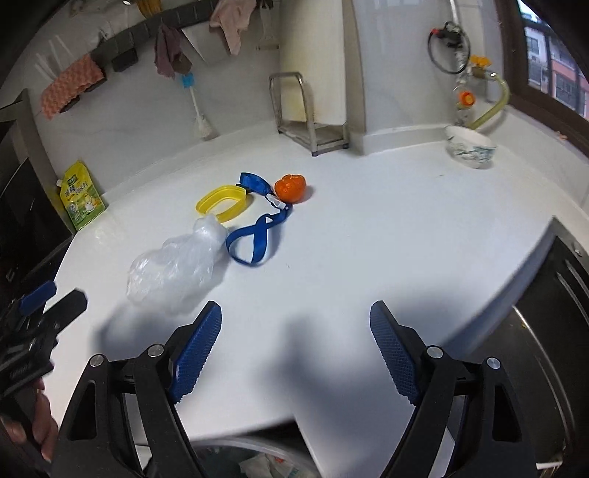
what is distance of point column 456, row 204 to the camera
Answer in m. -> Approximately 0.256 metres.
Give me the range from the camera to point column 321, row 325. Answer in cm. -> Close to 17.8 centimetres.
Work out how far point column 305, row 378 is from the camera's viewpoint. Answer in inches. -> Somewhere near 5.9 inches.
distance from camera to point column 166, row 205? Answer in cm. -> It's roughly 37.4 centimetres from the lens.
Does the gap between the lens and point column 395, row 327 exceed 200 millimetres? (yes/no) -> No.
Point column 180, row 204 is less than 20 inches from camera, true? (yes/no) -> Yes.
